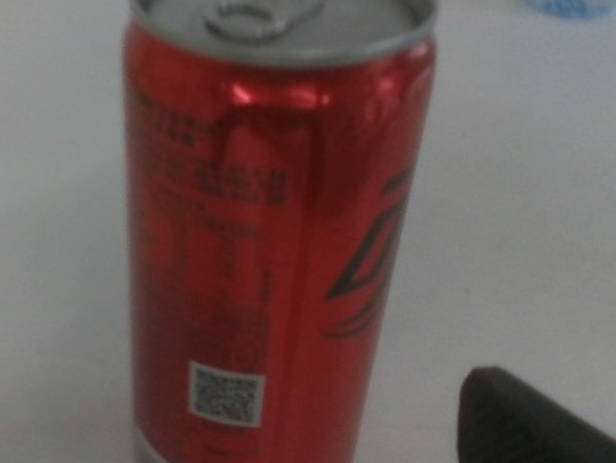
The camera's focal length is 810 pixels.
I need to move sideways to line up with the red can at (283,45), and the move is 0.01 m right.
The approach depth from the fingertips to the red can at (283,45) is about 0.04 m.
